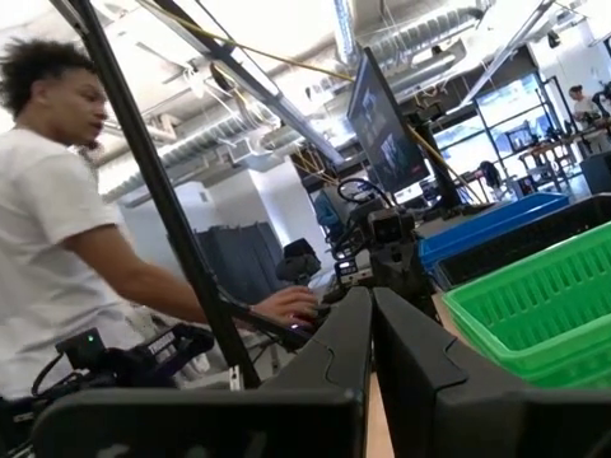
Operator: dist the spot at pixel [550, 45] to the spot at pixel [461, 34]?
[A] 10 feet [B] 3 feet [C] 5 feet [D] 7 feet
Robot: [B] 3 feet
Operator: Depth of the spot at pixel [173, 139] from the viewer?
[A] 15 feet [B] 23 feet
Robot: [A] 15 feet
Operator: Based on this photo, what's the distance between the spot at pixel [195, 182] and the spot at pixel [428, 255]?
[A] 39 feet [B] 16 feet [C] 25 feet [D] 10 feet
Robot: [B] 16 feet
Operator: How far away from the viewer does the spot at pixel [461, 34] sit?
[A] 16 feet [B] 28 feet
Robot: [A] 16 feet
Operator: How much larger is the depth of the spot at pixel [550, 45] than that of the spot at pixel [219, 307]?
[A] 20 feet [B] 13 feet
Robot: [B] 13 feet
